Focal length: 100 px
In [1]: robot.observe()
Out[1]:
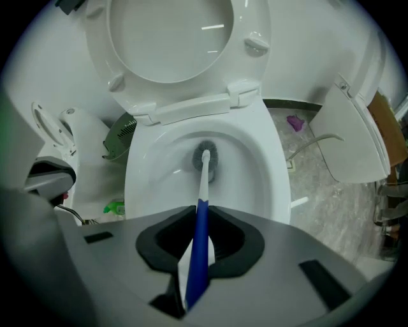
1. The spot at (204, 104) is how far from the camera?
Approx. 194 mm
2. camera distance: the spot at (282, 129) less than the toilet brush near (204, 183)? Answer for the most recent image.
No
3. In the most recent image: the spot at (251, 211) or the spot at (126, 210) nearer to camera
The spot at (126, 210)
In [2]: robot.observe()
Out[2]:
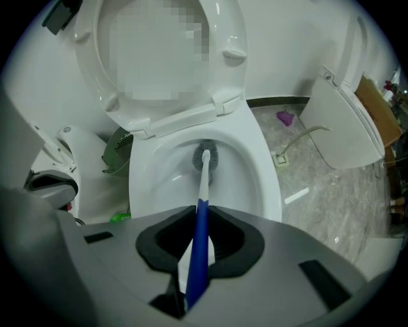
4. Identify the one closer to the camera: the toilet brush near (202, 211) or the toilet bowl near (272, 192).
The toilet brush
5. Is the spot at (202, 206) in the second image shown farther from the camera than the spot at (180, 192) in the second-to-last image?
No
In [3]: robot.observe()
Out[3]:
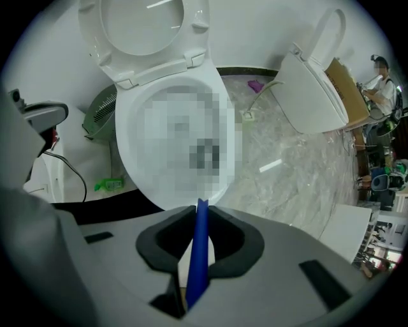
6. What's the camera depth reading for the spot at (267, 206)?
Approx. 598 mm
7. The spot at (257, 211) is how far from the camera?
Approx. 591 mm
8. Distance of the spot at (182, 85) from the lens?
Approx. 296 mm
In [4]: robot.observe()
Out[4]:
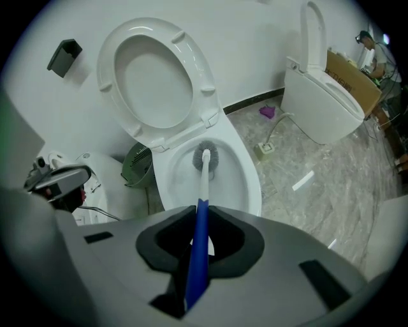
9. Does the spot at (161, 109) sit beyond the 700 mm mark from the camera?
No
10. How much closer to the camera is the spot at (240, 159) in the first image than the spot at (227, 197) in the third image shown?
303 mm
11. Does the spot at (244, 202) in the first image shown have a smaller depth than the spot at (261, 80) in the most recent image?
Yes
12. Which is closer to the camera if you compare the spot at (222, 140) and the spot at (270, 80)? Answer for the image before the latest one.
The spot at (222, 140)
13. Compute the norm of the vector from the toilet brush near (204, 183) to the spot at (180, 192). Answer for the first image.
Approx. 223 mm
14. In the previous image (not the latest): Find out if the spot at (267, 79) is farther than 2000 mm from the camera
No
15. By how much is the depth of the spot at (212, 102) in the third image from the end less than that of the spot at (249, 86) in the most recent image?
474 mm
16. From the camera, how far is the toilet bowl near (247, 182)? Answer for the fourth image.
Approx. 282 mm
